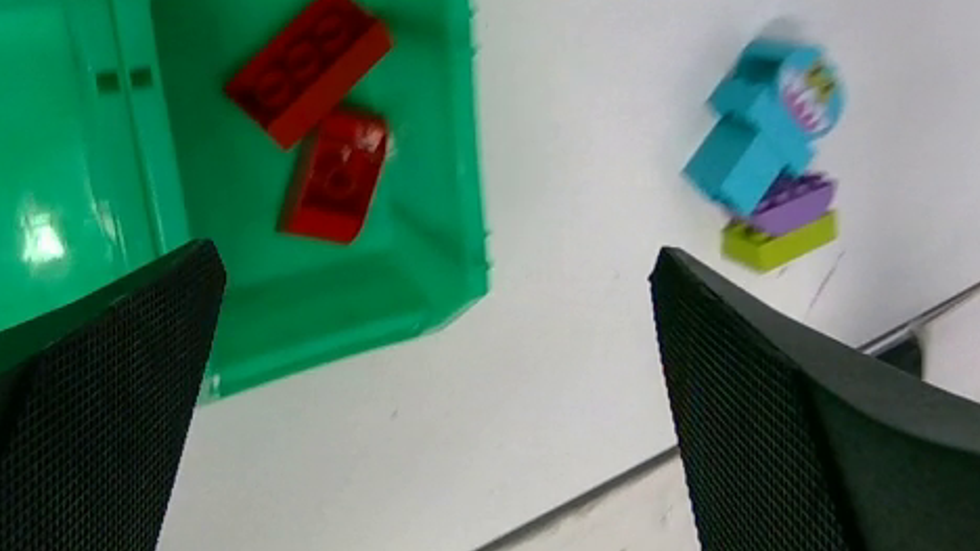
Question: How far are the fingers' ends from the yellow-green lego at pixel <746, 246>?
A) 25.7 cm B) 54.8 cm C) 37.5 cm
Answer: C)

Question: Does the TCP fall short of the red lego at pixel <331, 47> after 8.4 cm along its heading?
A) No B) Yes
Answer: B)

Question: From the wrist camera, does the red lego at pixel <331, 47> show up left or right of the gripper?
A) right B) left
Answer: B)

